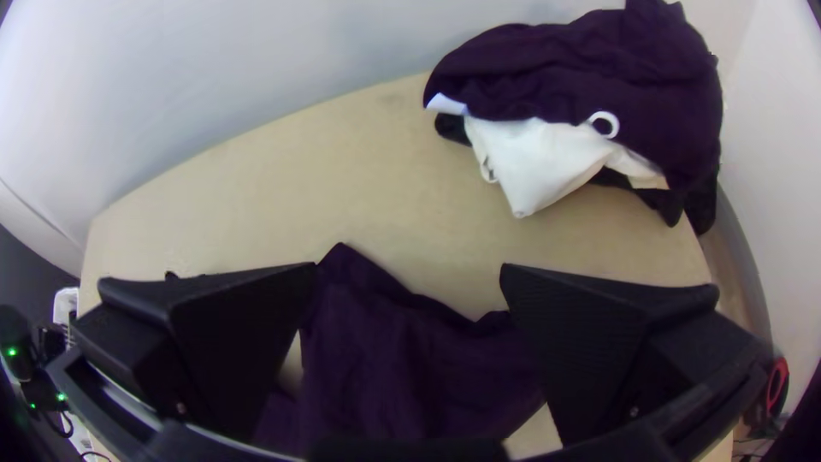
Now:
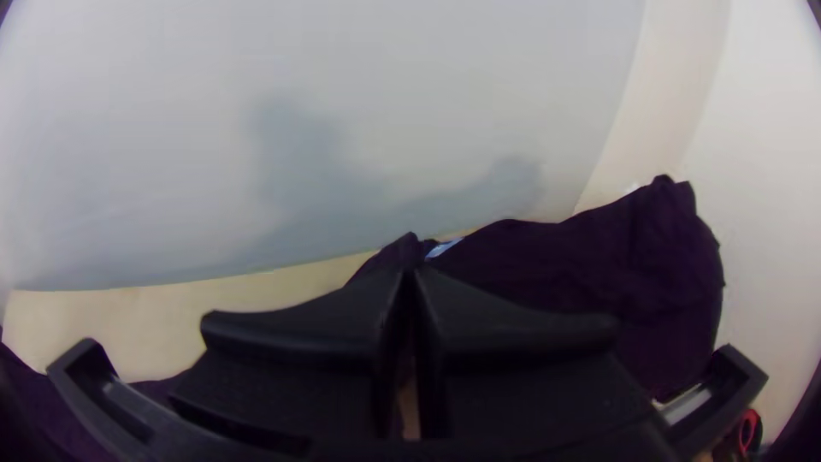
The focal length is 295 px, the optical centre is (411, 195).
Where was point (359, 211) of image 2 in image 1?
[414, 49]
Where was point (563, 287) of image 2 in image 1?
[550, 45]
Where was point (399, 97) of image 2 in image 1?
out of view
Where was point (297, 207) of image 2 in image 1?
[362, 48]
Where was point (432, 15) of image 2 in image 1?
out of view
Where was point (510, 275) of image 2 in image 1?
[511, 42]
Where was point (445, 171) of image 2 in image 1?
[482, 14]
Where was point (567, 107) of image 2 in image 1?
out of view
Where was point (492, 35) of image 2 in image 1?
out of view
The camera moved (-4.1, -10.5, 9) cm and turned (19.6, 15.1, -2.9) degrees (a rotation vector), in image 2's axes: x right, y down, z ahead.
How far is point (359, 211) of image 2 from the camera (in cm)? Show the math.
Match in image 1: (414, 49)
Lens distortion: too large to triangulate
Depth by eye ≈ 39.7 cm
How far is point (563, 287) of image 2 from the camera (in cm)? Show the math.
Match in image 1: (550, 45)
Lens distortion: too large to triangulate
Depth by eye ≈ 17.2 cm
